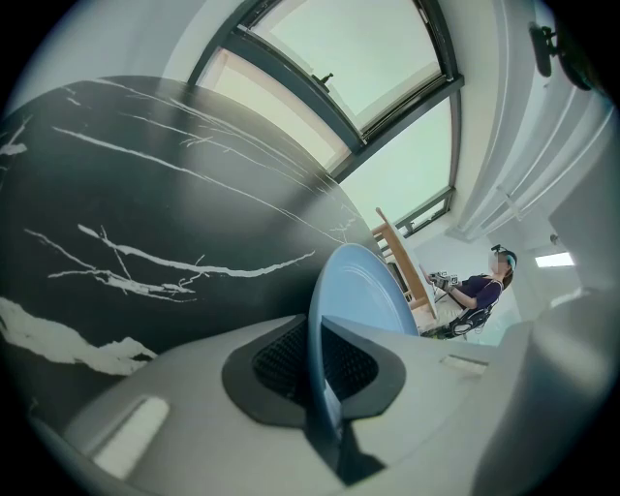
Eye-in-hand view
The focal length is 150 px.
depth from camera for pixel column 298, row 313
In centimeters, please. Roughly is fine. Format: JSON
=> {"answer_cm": 12}
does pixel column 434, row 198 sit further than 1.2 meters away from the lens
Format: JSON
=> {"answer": true}
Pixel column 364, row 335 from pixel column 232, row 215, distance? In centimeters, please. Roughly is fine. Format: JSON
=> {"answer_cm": 13}
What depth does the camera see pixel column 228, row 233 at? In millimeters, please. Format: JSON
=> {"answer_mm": 106}
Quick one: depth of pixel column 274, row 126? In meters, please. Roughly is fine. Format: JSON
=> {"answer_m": 0.37}
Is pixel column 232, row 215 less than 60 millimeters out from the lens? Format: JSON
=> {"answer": false}
